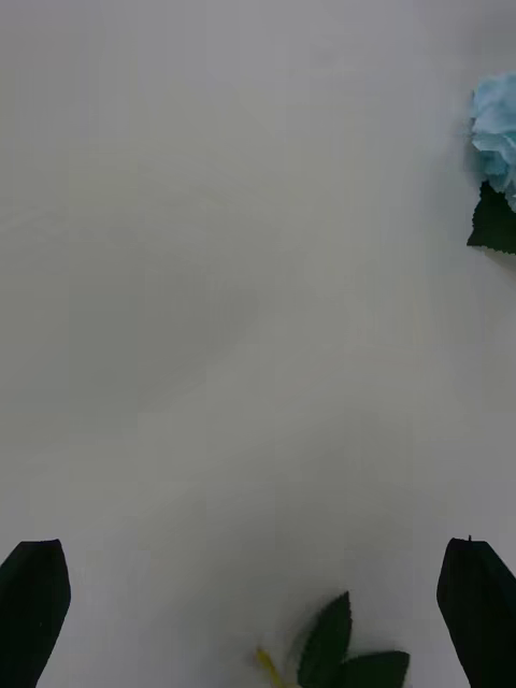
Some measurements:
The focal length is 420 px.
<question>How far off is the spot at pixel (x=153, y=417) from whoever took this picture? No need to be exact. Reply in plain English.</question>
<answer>The distance from the camera to the spot at pixel (x=153, y=417) comes out to 19 centimetres.</answer>
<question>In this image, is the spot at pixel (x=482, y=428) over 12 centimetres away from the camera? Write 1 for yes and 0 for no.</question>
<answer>1</answer>
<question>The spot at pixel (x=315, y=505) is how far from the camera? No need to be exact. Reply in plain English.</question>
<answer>The estimated depth of the spot at pixel (x=315, y=505) from the camera is 22 centimetres.</answer>
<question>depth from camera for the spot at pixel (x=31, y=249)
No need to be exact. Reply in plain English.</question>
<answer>The spot at pixel (x=31, y=249) lies at roughly 18 centimetres from the camera.</answer>
